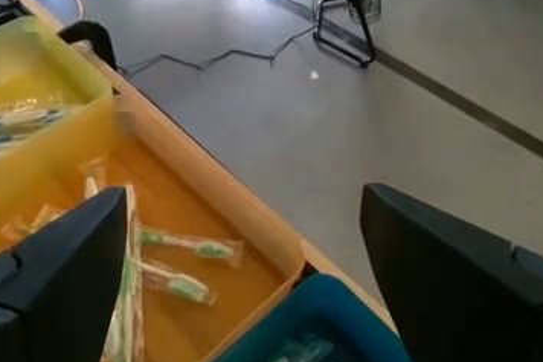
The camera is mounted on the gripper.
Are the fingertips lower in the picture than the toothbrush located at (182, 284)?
no
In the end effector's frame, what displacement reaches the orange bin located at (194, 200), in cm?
left 2.3 cm, down 18.7 cm and forward 32.3 cm
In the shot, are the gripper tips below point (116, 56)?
yes
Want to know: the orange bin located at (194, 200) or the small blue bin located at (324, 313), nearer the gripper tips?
the small blue bin
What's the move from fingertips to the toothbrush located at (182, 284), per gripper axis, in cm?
left 3.2 cm, down 22.2 cm and forward 24.3 cm
